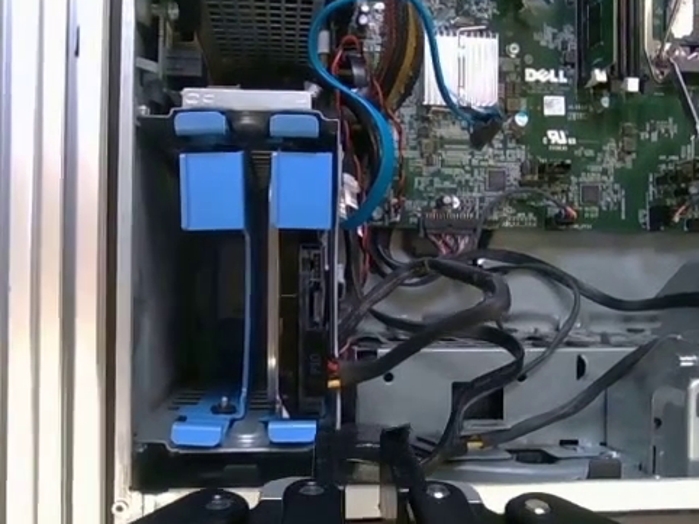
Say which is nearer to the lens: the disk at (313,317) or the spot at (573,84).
The disk at (313,317)
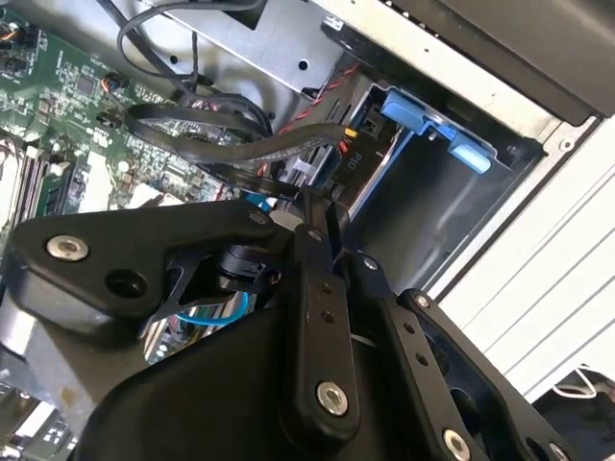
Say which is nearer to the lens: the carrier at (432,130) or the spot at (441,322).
The spot at (441,322)
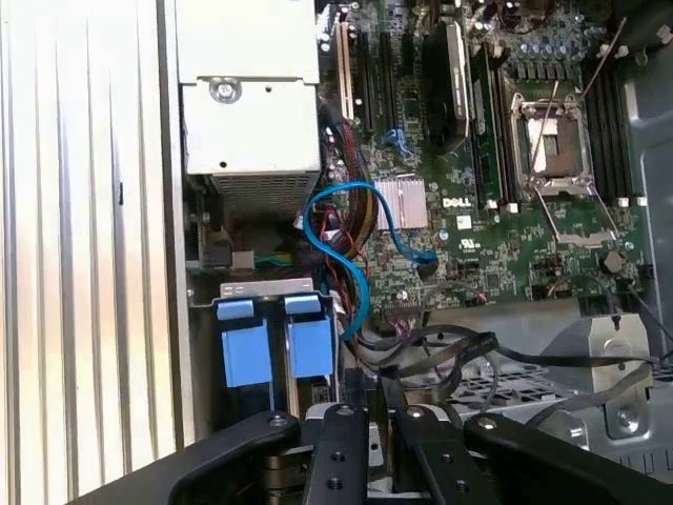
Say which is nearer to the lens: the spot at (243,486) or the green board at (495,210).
The spot at (243,486)
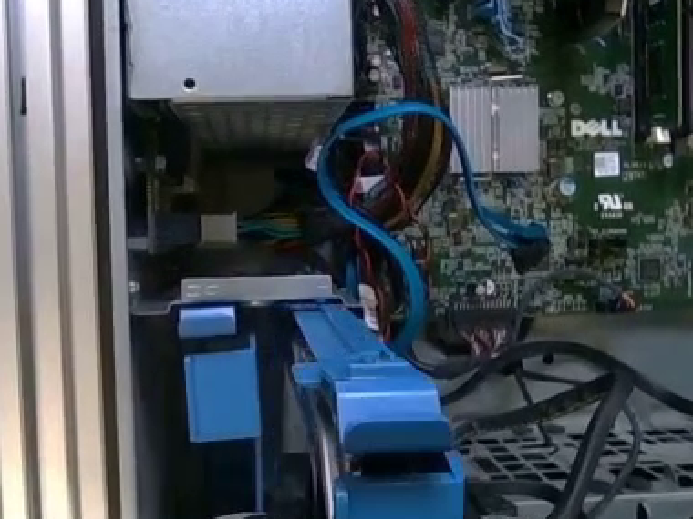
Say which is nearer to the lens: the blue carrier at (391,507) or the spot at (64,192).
The blue carrier at (391,507)
